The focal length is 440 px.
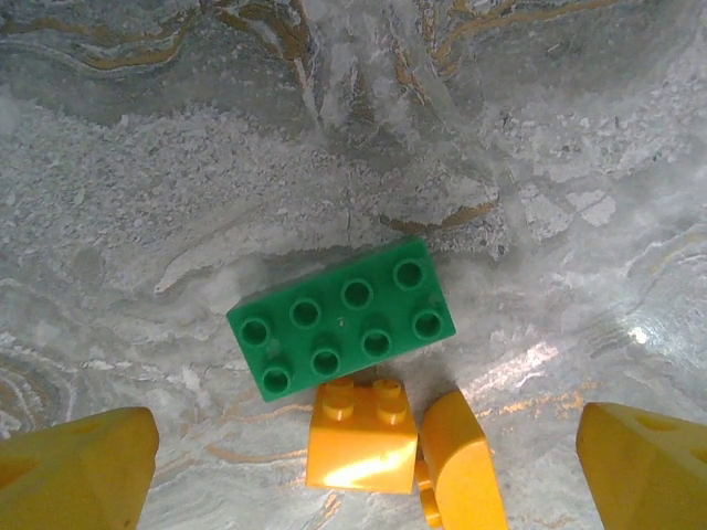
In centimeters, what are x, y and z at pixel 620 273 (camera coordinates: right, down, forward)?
(9.1, 0.3, 14.9)

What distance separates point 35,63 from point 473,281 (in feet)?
0.520

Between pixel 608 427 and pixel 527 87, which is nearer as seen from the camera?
pixel 608 427

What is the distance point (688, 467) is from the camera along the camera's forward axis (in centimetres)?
6.3

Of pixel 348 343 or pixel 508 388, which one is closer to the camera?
pixel 348 343

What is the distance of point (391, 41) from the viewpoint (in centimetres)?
13.6

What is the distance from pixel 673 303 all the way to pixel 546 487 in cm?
8.2

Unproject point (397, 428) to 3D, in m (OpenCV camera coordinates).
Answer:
(0.011, 0.048, 0.126)

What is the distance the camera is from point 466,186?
0.472ft

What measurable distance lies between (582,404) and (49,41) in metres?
0.218

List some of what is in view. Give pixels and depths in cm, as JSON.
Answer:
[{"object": "table", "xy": [167, 166], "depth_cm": 14.2}, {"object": "orange brick", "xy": [363, 434], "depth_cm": 12.4}, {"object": "green brick", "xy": [344, 332], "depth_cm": 13.1}]

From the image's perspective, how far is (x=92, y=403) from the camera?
154 millimetres

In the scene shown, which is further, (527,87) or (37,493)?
(527,87)

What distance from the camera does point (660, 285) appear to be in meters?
0.150

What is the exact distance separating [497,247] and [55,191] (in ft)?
0.489

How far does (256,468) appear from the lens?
159 millimetres

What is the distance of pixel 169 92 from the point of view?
13.8 cm

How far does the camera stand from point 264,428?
0.157 metres
